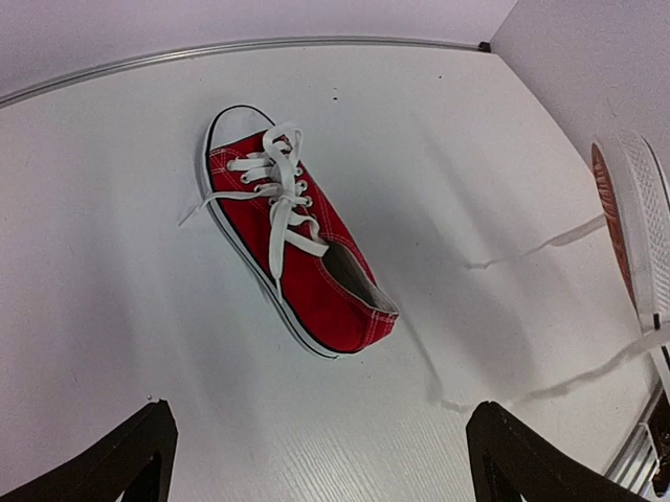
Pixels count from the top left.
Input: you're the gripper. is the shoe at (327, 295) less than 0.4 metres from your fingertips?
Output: yes
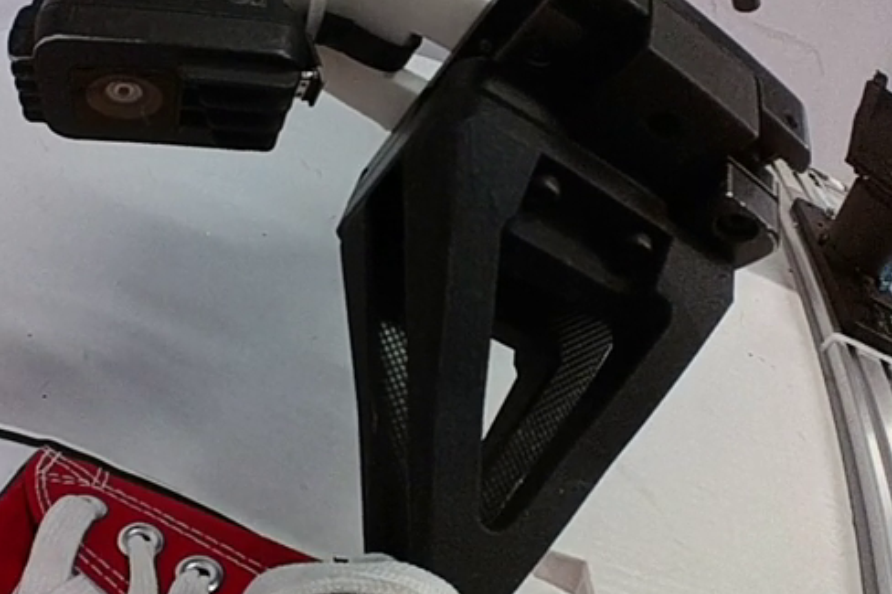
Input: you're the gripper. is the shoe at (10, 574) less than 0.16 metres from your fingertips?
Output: yes
